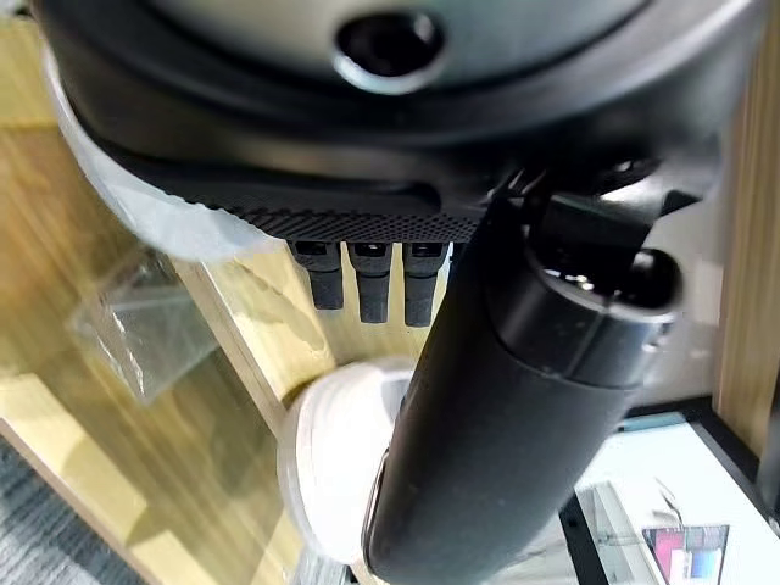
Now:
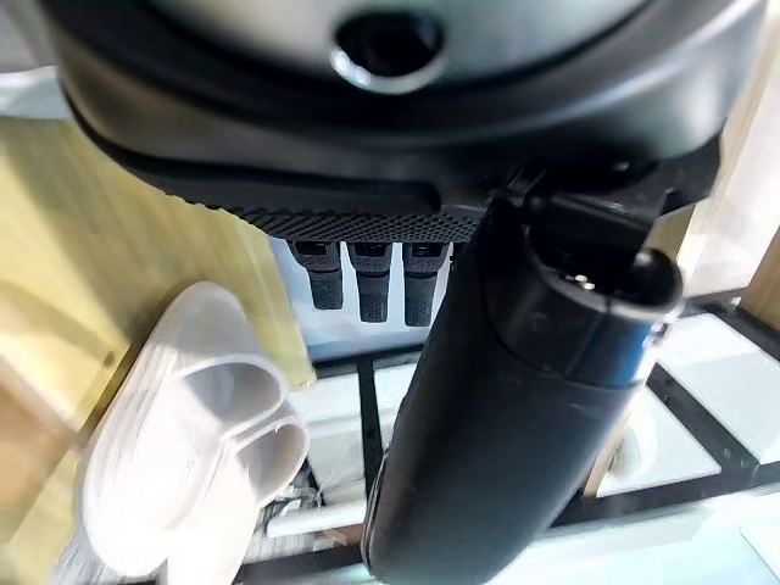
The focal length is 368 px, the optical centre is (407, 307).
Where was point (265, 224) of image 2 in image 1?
on the gripper
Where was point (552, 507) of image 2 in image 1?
on the gripper
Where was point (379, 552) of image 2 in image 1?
on the gripper
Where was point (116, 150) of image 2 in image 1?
on the gripper
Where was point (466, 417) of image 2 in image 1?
on the gripper
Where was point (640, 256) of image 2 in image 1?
on the gripper
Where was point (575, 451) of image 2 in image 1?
on the gripper
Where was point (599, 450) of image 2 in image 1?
on the gripper
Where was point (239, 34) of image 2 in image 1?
on the gripper
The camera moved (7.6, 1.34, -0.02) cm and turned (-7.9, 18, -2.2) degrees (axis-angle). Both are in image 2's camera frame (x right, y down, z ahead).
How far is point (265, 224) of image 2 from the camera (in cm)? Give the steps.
Same point in image 1: it moves with the camera, so can't triangulate
Estimated depth ≈ 8.3 cm
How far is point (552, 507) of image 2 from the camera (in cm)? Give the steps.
Same point in image 1: it moves with the camera, so can't triangulate
Estimated depth ≈ 7.0 cm
